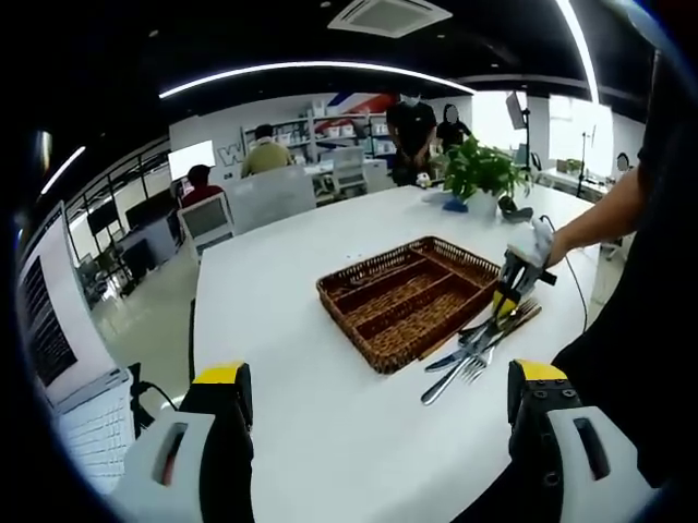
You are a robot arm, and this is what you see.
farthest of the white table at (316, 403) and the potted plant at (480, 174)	potted plant
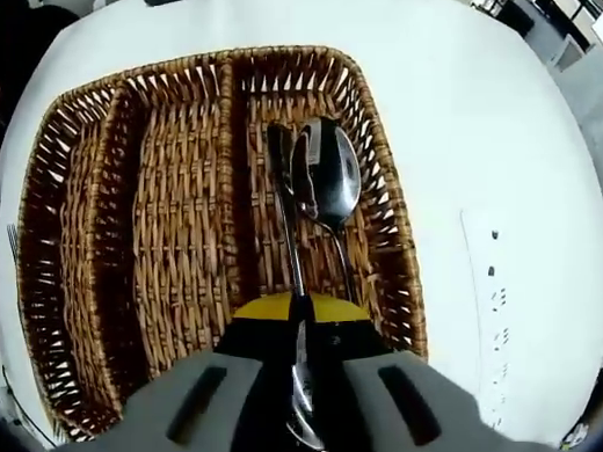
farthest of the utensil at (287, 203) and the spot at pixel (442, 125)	spot at pixel (442, 125)
